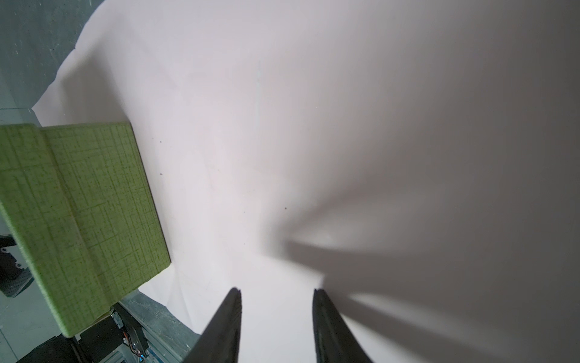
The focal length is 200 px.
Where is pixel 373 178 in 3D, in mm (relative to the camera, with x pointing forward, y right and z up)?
(66, 31, 1)

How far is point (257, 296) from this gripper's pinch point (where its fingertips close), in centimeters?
3.3

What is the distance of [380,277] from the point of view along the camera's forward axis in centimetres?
7.5

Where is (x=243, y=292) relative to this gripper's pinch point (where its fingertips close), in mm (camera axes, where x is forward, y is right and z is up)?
(35, -21, -15)

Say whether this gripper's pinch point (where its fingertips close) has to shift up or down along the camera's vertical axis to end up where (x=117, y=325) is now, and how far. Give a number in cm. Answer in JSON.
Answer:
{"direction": "down", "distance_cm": 22.7}

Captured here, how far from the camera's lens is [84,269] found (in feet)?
0.41

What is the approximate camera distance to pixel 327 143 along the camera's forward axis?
7.1 centimetres

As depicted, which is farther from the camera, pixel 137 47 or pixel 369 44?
pixel 137 47

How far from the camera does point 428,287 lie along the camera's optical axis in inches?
2.63

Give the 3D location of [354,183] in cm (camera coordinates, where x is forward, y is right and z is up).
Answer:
(7.0, 2.6, -0.1)

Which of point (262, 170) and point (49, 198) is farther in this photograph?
point (49, 198)

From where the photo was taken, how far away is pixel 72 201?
0.12 m

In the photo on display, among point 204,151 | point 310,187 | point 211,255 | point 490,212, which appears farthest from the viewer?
point 211,255

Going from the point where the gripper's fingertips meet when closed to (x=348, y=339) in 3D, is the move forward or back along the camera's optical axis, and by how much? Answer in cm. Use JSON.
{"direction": "back", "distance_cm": 3.1}

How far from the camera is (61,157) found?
0.12m

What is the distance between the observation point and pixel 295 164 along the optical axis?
8.0 cm

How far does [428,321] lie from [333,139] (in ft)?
0.22

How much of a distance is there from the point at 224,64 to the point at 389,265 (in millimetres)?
96

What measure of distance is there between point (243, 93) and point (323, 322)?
89mm

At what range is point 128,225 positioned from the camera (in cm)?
14.6

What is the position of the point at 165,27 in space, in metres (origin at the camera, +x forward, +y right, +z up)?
(0.096, -0.053, 0.068)

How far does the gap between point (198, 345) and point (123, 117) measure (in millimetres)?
164

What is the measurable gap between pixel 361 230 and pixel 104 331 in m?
0.56

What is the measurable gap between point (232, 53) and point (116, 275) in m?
0.15

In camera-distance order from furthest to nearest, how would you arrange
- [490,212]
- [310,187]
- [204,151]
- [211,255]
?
[211,255]
[204,151]
[310,187]
[490,212]

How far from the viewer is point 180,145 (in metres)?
0.12
